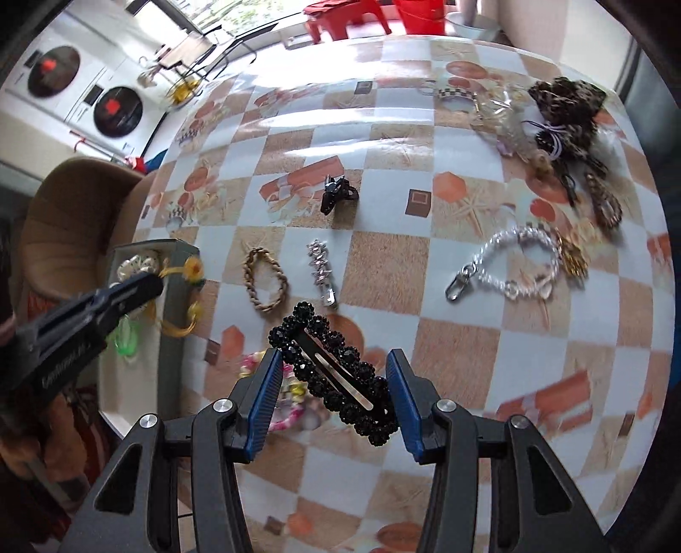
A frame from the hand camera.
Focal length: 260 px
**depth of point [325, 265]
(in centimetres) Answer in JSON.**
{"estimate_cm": 22.1}

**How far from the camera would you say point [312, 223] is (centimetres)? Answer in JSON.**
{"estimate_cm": 23.5}

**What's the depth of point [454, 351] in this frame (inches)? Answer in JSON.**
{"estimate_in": 7.0}

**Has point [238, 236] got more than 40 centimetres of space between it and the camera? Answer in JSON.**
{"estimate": false}

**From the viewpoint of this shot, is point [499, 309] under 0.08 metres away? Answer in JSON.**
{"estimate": false}

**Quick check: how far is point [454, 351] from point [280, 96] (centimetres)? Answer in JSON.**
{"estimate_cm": 37.4}

